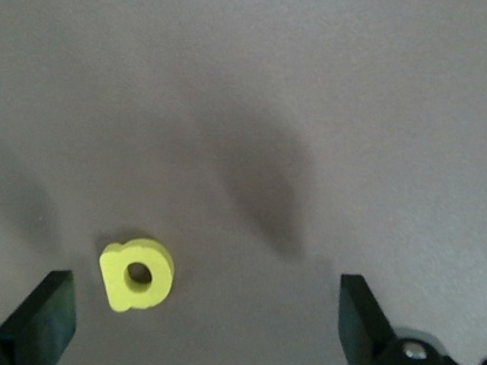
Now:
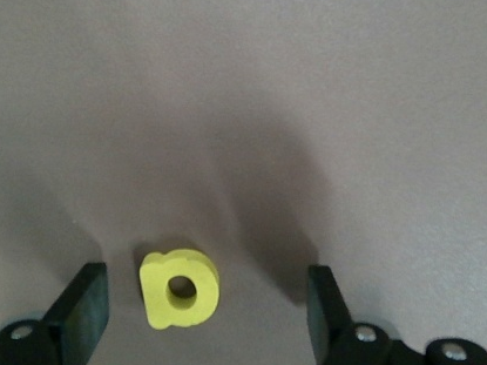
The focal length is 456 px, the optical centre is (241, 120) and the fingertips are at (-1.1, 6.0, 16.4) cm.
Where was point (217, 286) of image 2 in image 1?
[171, 270]
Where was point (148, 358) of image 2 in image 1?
[112, 339]
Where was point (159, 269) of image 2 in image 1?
[116, 257]
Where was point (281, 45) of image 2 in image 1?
[217, 52]
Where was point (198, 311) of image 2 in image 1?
[154, 294]
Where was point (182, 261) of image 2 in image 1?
[137, 249]
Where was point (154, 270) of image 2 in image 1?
[112, 258]
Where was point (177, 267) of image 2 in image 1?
[133, 254]
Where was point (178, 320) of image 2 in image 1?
[137, 303]
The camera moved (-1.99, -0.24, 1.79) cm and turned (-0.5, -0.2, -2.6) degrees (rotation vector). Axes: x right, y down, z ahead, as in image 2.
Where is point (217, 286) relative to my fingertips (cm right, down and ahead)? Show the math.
In image 1: (171, 270)
Lens distortion: small
Without the rotation = (171, 270) rotated by (0.5, 0.2, 2.6) degrees = (166, 262)
Shift in x = 166 - 217 = -51 px
Pixels from centre = 166 - 241 = -75 px
Depth = (focal length × move right - pixels from centre × move ahead) / shift = (456 × (-1.99) - (-75) × 1.79) / (-51) = (-907.44 - (-134.25)) / (-51) = -773.19 / (-51) = 15.2 cm
Right of the camera = (x - centre x) × depth / focal length = (217 - 241) × 15.2 / 456 = -0.8 cm
Down from the camera = (y - centre y) × depth / focal length = (286 - 120) × 15.2 / 456 = 5.5 cm
From the fingertips = (right, down, depth) - fingertips = (-0.8, 5.5, 15.2) - (-1.1, 6.0, 16.4) = (0.3, -0.5, -1.2) cm
Would the fingertips close on that exact spot? yes
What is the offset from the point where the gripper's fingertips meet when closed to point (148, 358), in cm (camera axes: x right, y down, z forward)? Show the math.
In image 1: (112, 339)
Lens distortion: small
Without the rotation = (112, 339) rotated by (0.5, 0.2, 2.6) degrees = (105, 328)
Shift in x = 105 - 148 = -43 px
Pixels from centre = 105 - 241 = -136 px
Depth = (focal length × move right - pixels from centre × move ahead) / shift = (456 × (-1.99) - (-136) × 1.79) / (-43) = (-907.44 - (-243.44)) / (-43) = -664 / (-43) = 15.4 cm
Right of the camera = (x - centre x) × depth / focal length = (148 - 241) × 15.4 / 456 = -3.1 cm
Down from the camera = (y - centre y) × depth / focal length = (358 - 120) × 15.4 / 456 = 8.0 cm
From the fingertips = (right, down, depth) - fingertips = (-3.1, 8.0, 15.4) - (-1.1, 6.0, 16.4) = (-2.0, 2.0, -1.0) cm
Would the fingertips close on that exact spot? no
